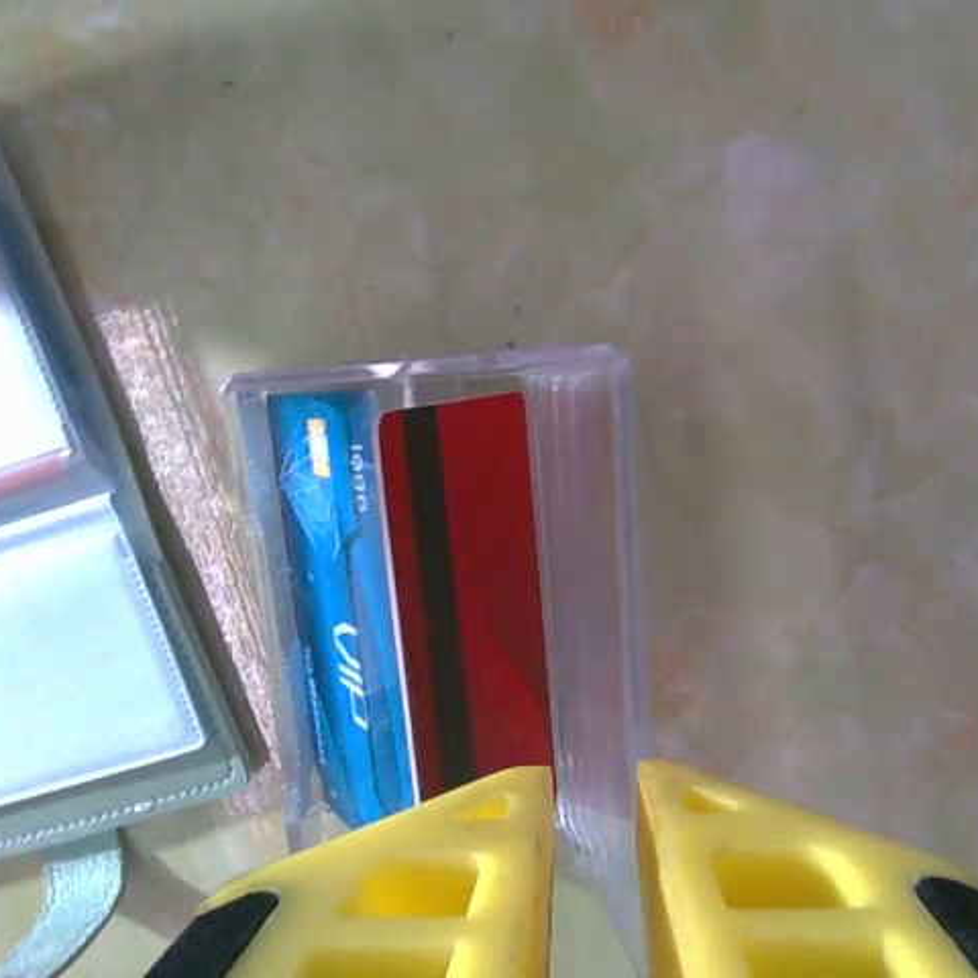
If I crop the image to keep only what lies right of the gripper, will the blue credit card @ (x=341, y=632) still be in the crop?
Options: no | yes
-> no
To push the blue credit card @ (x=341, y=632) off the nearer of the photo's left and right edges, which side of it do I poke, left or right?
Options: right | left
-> right
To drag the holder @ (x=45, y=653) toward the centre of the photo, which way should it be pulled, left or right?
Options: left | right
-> right
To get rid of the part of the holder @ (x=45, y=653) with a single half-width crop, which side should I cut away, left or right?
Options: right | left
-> left
